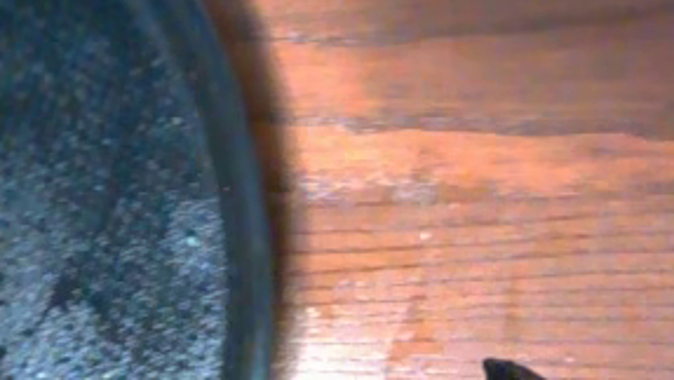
Operator: Estimate the distance between the camera and the spot at (341, 193). I need it in inches.
Robot: 9.1 inches.
Operator: Compute the norm of the vector from the spot at (588, 141) to the spot at (341, 193). I need it in inches.
Robot: 2.7 inches.
Operator: Report the depth value at the spot at (10, 12). I need it in inches.
Robot: 9.3 inches.
Operator: Would the spot at (480, 90) be more than 20 inches from the camera in this shot? Reply YES or NO.
Robot: NO.
Operator: What is the direct line distance between the spot at (480, 90) and the spot at (10, 12)? I need it in inches.
Robot: 5.9 inches.
Operator: For this image, determine the depth of the spot at (588, 141). I need it in inches.
Robot: 8.9 inches.
Operator: At what distance from the camera does the spot at (311, 137) appear? I need it in inches.
Robot: 9.1 inches.
Operator: Work out how far the spot at (332, 87) is from the camera's viewpoint. I need it in inches.
Robot: 9.1 inches.
